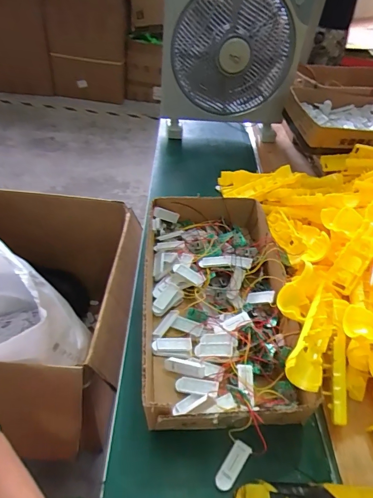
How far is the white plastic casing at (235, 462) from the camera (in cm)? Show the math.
Opposite edges: (245, 443), (218, 490)
True size ≈ 6.5 cm
Size in the image = √((245 − 218)² + (490 − 443)²) = 54 px
Focal length ≈ 360 px
Depth = focal length × true size ÷ size in the image = 360 × 6.5 ÷ 54 = 43.3 cm
